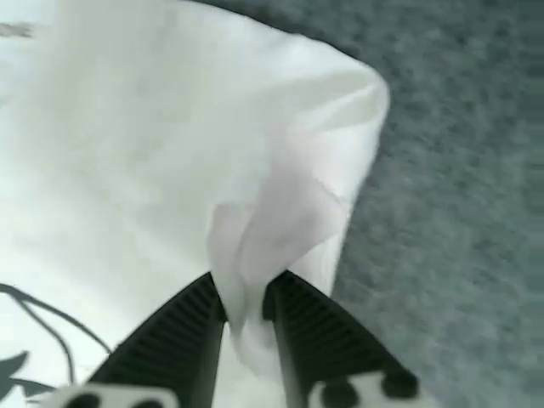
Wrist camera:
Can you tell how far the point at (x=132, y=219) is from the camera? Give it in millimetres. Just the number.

143

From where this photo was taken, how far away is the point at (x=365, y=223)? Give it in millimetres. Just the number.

145

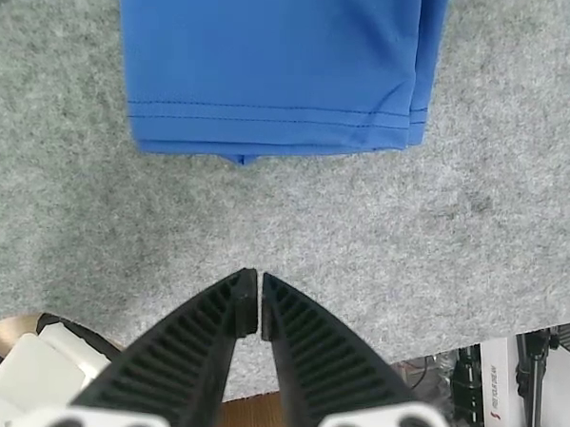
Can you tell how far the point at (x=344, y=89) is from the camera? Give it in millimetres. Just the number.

206

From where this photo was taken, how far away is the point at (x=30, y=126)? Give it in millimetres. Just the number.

219

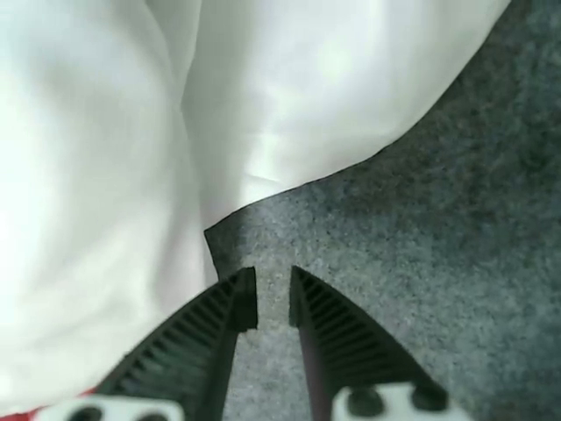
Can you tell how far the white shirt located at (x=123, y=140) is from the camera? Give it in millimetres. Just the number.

94

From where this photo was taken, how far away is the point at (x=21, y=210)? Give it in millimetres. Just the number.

94

